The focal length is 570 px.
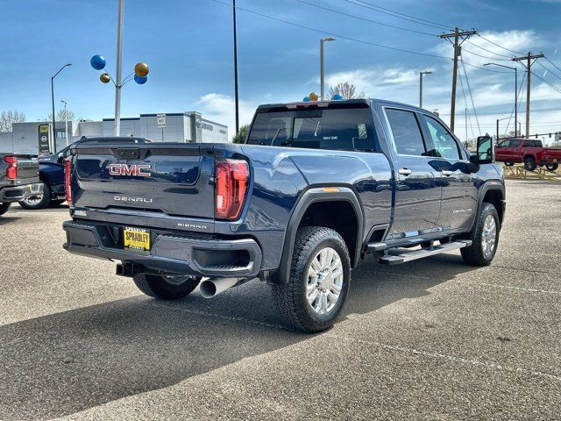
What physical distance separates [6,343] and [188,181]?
1.97m

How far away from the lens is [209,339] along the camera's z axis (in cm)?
448

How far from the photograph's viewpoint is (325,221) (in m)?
5.18

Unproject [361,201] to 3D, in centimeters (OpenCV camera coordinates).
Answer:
(72, -8, 501)

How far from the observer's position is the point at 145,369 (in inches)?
152

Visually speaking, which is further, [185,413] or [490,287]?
[490,287]

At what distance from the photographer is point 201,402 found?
3.34 metres

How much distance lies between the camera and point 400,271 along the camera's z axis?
730cm

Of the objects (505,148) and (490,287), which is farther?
(505,148)

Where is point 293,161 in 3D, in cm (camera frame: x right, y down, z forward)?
(10, -37, 433)

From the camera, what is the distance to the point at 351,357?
4.09 meters

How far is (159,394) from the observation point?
346 centimetres

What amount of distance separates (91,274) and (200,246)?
3609mm

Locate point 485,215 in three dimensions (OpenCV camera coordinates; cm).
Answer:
(271, 6, 748)

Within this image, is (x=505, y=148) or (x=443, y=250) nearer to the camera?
(x=443, y=250)

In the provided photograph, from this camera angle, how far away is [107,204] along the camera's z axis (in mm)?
4586

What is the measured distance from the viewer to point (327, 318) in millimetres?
4668

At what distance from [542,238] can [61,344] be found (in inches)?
348

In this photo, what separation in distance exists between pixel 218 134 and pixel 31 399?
76151mm

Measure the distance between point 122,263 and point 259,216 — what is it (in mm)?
1399

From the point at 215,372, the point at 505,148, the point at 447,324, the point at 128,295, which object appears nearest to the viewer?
the point at 215,372

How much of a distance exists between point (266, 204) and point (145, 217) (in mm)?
937

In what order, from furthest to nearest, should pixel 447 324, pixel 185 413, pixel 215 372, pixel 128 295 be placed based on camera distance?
pixel 128 295 > pixel 447 324 > pixel 215 372 > pixel 185 413
